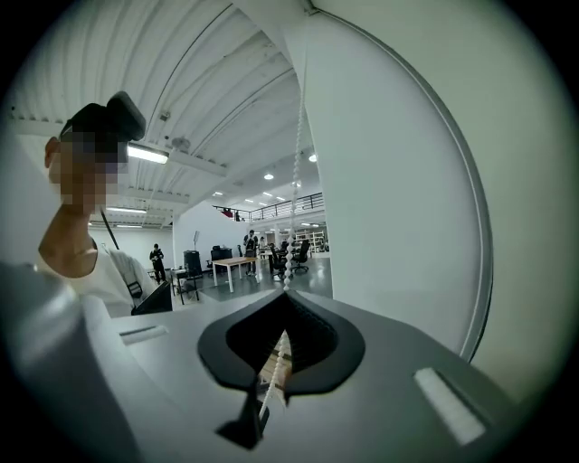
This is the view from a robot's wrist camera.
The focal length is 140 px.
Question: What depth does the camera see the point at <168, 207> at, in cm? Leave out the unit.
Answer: 317.1

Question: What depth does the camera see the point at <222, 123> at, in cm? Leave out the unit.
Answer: 120.6

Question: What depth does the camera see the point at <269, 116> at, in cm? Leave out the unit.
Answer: 123.1

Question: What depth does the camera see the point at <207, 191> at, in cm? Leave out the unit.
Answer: 237.8

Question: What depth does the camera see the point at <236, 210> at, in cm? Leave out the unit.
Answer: 448.8

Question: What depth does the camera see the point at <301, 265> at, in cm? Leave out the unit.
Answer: 452.6

